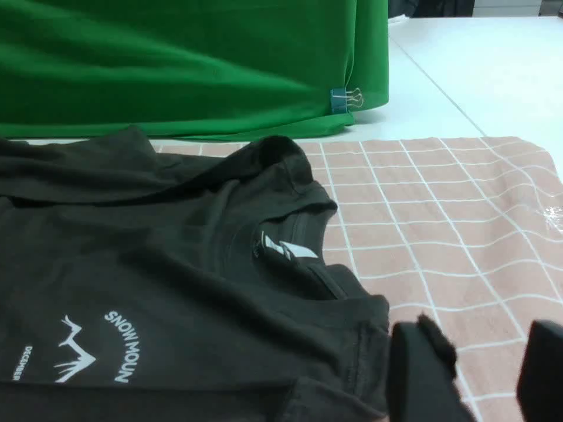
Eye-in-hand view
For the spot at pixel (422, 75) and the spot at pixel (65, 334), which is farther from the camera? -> The spot at pixel (422, 75)
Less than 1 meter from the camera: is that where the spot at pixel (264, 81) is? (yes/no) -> Yes
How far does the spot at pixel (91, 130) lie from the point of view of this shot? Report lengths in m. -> 0.669 meters
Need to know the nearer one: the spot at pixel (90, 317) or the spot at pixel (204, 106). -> The spot at pixel (90, 317)
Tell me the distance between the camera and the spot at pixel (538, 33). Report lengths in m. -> 1.144 meters
